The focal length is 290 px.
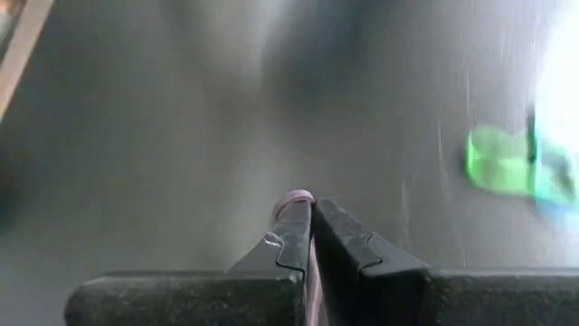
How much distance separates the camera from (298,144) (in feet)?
0.623

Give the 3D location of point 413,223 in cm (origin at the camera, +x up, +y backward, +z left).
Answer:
(-3.5, -17.3, -7.4)

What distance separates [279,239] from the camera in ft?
0.232

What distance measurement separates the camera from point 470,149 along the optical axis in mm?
185

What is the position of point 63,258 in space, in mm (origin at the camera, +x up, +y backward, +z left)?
(-53, -162, 125)

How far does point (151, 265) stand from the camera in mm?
162

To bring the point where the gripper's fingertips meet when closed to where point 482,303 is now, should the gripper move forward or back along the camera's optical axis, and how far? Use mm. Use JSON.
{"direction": "back", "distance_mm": 74}

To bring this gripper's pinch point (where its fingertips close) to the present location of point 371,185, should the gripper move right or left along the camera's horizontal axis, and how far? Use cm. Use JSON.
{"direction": "right", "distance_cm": 4.0}

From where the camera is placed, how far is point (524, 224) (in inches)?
6.67

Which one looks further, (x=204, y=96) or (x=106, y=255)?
(x=204, y=96)

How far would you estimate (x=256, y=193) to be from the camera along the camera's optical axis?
0.179 metres

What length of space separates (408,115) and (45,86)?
0.824ft

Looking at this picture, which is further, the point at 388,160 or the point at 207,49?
the point at 207,49

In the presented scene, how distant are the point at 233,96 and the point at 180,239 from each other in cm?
9.9

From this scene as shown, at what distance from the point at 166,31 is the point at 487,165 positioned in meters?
0.244

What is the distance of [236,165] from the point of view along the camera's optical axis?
0.185 metres

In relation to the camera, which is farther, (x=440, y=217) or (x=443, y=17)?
(x=443, y=17)

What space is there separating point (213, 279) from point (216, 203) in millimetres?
145

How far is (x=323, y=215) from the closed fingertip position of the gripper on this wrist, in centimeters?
2.3

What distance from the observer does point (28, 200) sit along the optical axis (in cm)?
17.4

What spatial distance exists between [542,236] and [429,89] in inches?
4.35

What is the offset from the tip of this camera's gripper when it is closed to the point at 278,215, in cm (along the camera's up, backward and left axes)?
(-1.2, -6.3, 1.7)

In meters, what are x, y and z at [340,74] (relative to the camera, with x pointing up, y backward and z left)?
(0.062, -0.205, -0.036)

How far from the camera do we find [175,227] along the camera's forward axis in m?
0.170

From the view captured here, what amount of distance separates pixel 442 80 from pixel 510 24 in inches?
3.13
